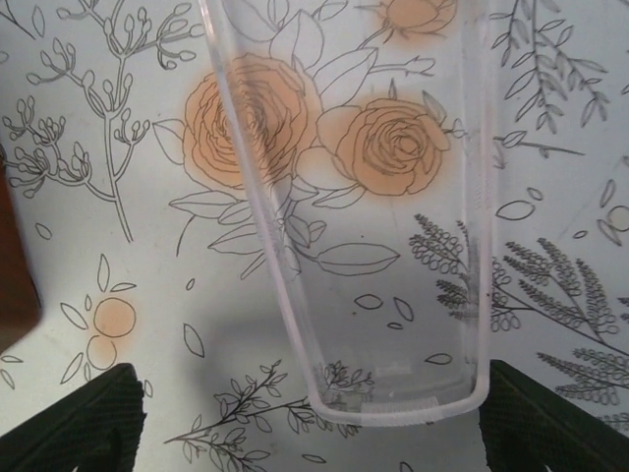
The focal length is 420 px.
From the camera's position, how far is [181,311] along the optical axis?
112 millimetres

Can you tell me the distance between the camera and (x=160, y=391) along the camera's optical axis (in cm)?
11.0

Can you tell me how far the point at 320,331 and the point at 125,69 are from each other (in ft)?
0.319

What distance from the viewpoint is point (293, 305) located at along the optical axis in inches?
4.27

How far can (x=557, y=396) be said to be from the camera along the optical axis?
0.243 feet

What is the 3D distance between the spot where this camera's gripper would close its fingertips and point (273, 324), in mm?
21

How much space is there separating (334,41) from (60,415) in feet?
0.355

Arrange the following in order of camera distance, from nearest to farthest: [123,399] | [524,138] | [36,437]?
[36,437] < [123,399] < [524,138]

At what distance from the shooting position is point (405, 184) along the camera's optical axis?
0.109m

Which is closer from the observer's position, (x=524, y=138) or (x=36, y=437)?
(x=36, y=437)

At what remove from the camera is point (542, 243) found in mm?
102

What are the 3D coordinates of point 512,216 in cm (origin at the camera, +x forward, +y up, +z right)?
(10.4, 0.5, 4.8)

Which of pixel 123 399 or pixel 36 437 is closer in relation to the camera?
pixel 36 437

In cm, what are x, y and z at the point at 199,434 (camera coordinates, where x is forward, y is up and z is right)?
(10.7, -5.1, -3.0)

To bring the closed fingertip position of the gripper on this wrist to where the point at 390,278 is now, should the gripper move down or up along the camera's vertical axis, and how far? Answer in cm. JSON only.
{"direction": "up", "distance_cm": 2.4}

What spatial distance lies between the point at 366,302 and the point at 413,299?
1.2cm

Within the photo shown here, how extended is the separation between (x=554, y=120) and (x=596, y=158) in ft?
0.044

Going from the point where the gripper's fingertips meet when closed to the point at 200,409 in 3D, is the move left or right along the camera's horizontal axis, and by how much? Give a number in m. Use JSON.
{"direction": "left", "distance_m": 0.029}

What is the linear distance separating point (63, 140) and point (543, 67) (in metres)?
0.137

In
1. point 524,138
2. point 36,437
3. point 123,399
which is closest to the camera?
point 36,437

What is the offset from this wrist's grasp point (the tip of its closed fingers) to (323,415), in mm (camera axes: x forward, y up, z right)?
(8, -9, 2)

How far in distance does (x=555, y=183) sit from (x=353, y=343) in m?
0.063

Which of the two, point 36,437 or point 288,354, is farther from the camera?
point 288,354

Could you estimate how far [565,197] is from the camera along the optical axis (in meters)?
0.103

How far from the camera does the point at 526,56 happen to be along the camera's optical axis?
0.109 metres

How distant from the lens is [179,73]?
0.123 meters

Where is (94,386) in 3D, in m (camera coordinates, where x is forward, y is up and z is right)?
(0.079, -0.029, -0.042)
